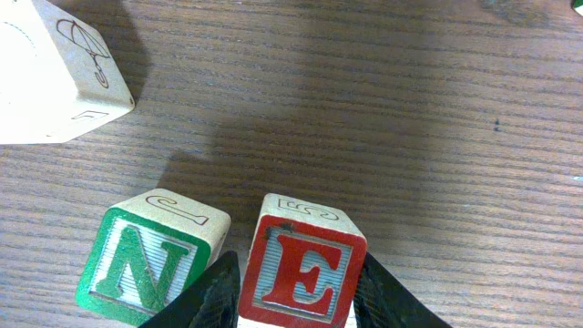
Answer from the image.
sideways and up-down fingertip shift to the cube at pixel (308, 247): right: 0.2 inches / up: 0.7 inches
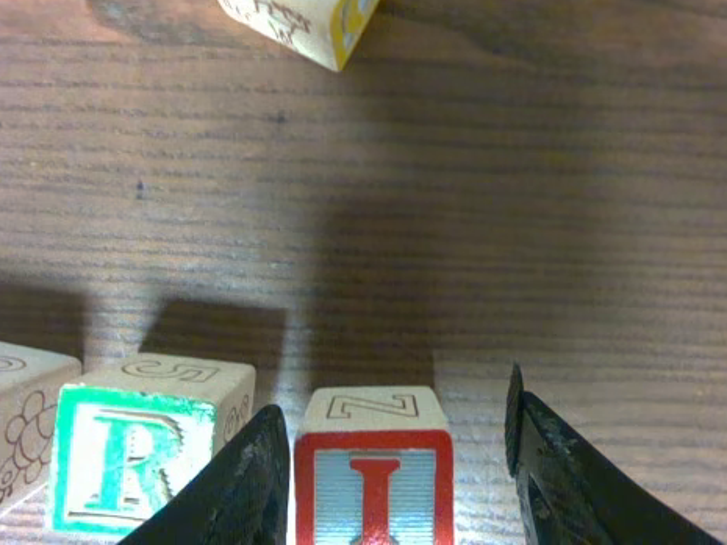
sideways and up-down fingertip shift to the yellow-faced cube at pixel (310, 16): left: 0.6 inches / up: 2.9 inches
